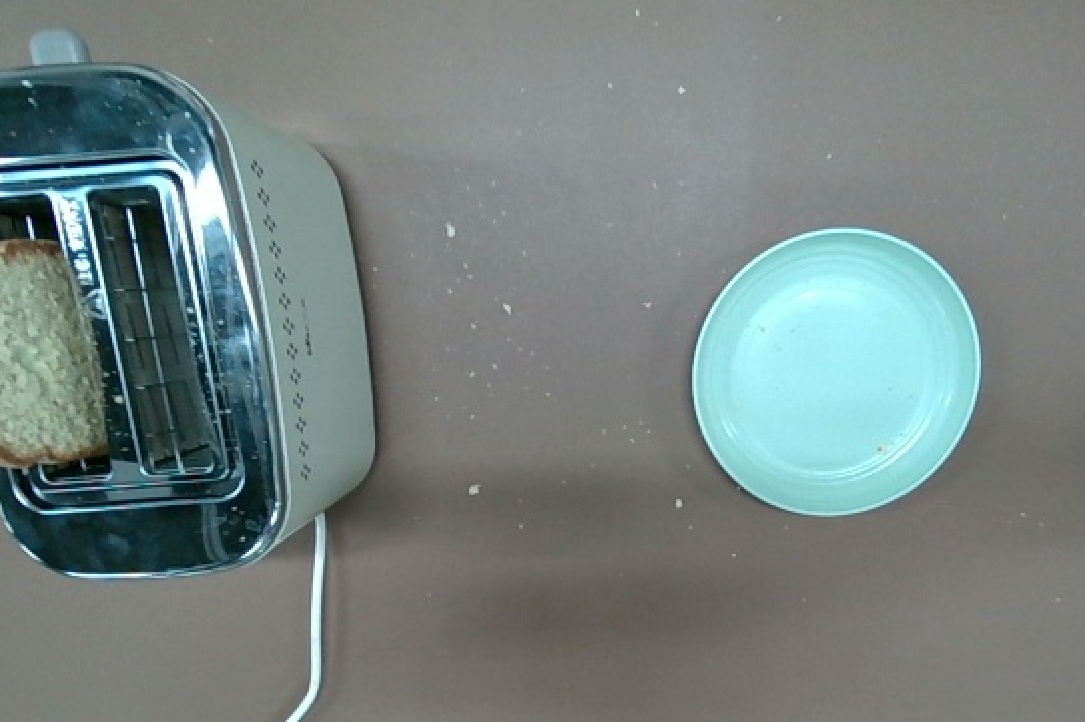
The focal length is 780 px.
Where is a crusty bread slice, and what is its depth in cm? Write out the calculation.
Location: (29, 374)
Edge pixels: (14, 239), (34, 465)
Apparent size = sqrt((34 - 14)^2 + (465 - 239)^2) = 227 px
Physical size: about 10.6 cm
Distance from the camera = focal length * physical size / apparent size = 780 * 10.6 / 227 = 36.4 cm
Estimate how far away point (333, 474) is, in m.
0.474
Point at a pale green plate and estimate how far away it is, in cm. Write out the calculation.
Location: (835, 374)
Edge pixels: (692, 372), (979, 372)
Apparent size = 979 - 692 = 287 px
Physical size: about 19.9 cm
Distance from the camera = focal length * physical size / apparent size = 780 * 19.9 / 287 = 54.1 cm
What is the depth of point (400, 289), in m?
0.546
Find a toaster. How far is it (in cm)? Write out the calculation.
Location: (199, 223)
Edge pixels: (129, 65), (202, 571)
Apparent size = sqrt((202 - 129)^2 + (571 - 65)^2) = 511 px
Physical size: about 24.2 cm
Distance from the camera = focal length * physical size / apparent size = 780 * 24.2 / 511 = 36.9 cm
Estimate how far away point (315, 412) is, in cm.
44.3
